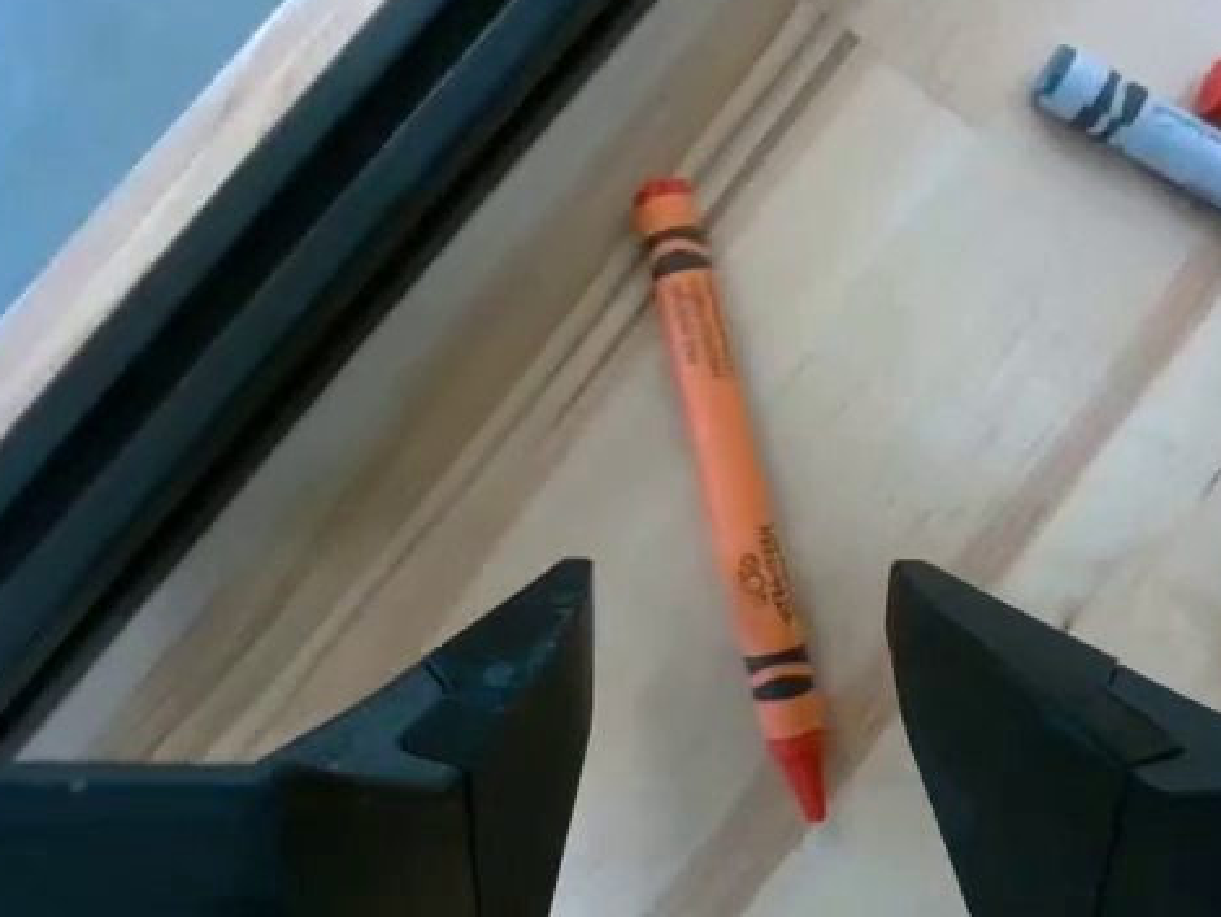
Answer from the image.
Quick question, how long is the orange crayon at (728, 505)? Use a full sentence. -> Judging from the image, the orange crayon at (728, 505) is about 9.2 centimetres long.
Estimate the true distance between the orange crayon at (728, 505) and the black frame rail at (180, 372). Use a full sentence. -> As the crow flies, the orange crayon at (728, 505) to the black frame rail at (180, 372) is 7.0 centimetres.
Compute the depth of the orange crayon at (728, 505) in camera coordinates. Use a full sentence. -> The distance from the camera to the orange crayon at (728, 505) is 11.5 centimetres.
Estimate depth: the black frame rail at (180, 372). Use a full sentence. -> The photo places the black frame rail at (180, 372) at a depth of 9.9 centimetres.
